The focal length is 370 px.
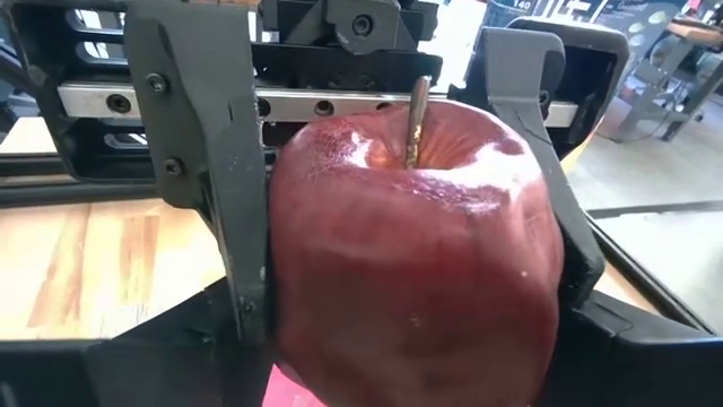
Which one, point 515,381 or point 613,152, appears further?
point 613,152

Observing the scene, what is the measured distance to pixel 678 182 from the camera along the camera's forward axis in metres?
2.414

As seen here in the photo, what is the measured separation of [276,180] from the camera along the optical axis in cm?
7.2

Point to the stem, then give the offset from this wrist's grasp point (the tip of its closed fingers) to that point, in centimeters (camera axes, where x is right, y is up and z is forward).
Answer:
(417, 119), offset (0.2, 3.7, -3.0)

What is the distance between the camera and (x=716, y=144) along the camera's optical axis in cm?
302.4

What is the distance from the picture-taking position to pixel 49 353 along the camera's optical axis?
0.034 metres

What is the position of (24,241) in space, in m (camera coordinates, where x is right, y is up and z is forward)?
(-0.333, -0.037, 0.360)

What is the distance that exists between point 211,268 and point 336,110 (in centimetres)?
30.3

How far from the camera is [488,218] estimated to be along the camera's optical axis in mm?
60

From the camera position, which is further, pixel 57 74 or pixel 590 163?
pixel 590 163

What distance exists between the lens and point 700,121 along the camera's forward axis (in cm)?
335.0

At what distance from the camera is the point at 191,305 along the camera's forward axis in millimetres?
68

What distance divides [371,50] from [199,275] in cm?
31.6

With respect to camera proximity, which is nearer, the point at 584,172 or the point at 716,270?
the point at 716,270

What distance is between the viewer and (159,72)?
0.298 feet

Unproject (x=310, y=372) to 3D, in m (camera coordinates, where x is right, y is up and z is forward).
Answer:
(-0.010, -0.033, 0.072)

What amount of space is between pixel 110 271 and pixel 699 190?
3.201 m

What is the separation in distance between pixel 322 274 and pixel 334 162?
21 millimetres
